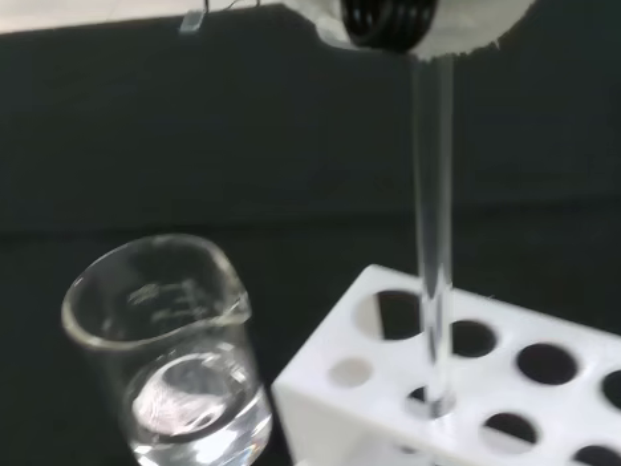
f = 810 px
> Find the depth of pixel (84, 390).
~42.1 centimeters
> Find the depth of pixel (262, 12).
~76.7 centimeters
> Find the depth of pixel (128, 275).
~35.3 centimeters
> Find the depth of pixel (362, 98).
~61.6 centimeters
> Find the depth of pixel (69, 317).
~31.6 centimeters
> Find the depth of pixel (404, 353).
~29.0 centimeters
